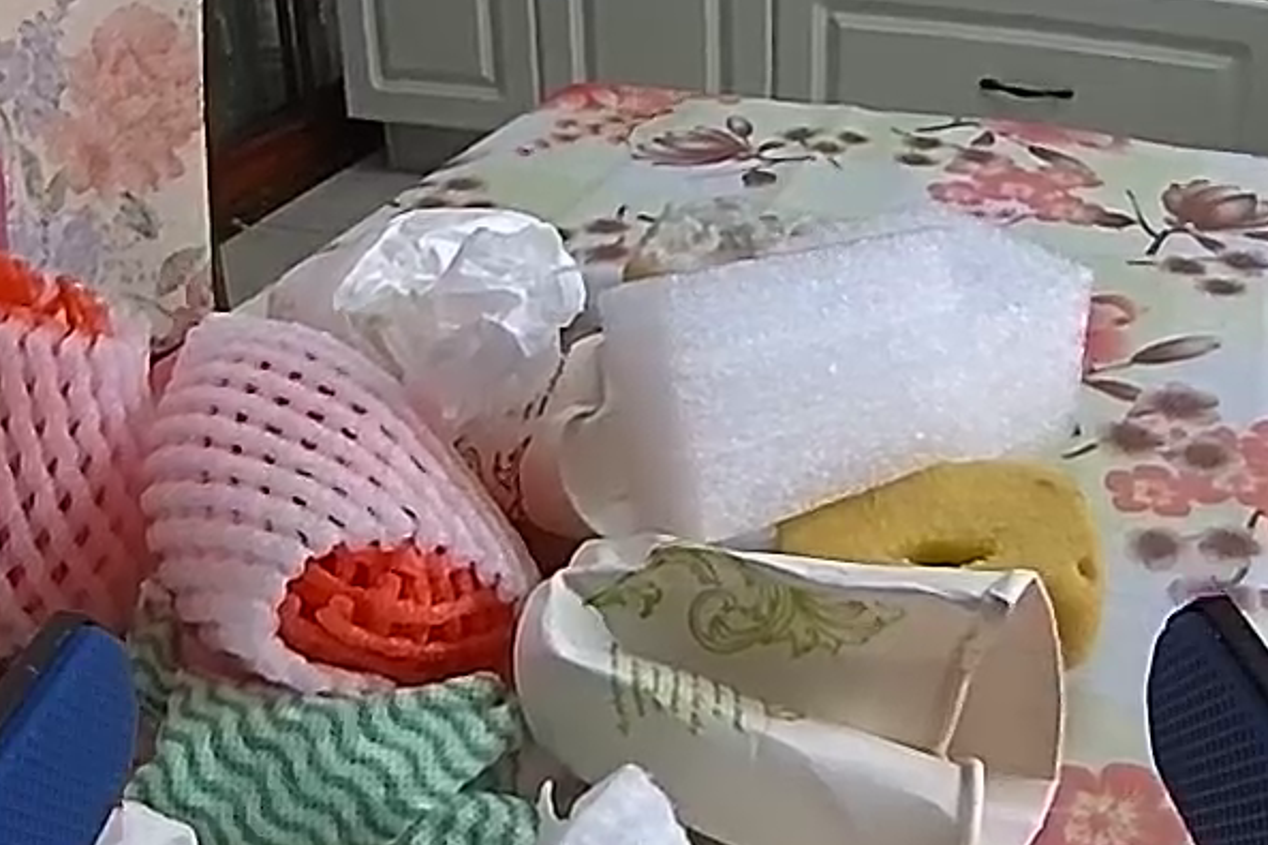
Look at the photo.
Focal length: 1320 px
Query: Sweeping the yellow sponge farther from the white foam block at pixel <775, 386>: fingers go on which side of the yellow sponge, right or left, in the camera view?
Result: Left
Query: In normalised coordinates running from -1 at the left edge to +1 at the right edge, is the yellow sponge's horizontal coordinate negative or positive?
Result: Positive
